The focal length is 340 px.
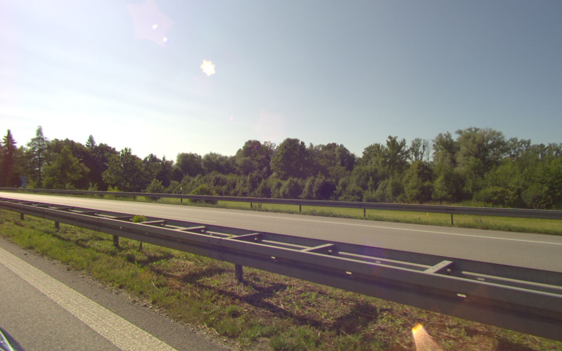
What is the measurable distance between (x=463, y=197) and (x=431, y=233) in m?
34.8

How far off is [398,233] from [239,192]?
223 ft

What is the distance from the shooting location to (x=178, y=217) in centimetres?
1535

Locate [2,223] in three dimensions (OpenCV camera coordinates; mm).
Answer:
(-9431, 1593, 11529)

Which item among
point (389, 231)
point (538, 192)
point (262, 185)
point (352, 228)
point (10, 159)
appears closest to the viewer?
point (389, 231)

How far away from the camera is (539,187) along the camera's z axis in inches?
1362

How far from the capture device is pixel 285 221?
14.7 metres

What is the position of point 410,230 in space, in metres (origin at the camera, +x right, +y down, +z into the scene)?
(4.40, 1.83, 11.64)

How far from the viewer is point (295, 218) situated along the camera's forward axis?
16.0 meters

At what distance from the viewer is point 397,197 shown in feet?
151

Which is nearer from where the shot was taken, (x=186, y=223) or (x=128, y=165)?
(x=186, y=223)

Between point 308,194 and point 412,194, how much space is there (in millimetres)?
18634

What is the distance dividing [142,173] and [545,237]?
40712 millimetres

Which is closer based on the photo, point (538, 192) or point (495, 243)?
point (495, 243)

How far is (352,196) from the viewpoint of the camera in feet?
170

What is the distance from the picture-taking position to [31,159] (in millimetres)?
63431

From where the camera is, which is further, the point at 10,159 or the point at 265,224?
the point at 10,159

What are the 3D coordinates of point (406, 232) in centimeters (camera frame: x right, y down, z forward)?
(403, 180, 1104)

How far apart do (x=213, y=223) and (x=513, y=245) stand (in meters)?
9.44

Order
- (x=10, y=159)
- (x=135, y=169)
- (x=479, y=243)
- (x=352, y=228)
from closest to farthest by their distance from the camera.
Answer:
(x=479, y=243) < (x=352, y=228) < (x=135, y=169) < (x=10, y=159)

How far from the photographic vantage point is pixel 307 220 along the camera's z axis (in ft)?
49.6

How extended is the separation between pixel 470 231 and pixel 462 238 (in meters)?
1.91

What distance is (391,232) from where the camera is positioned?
1099 centimetres
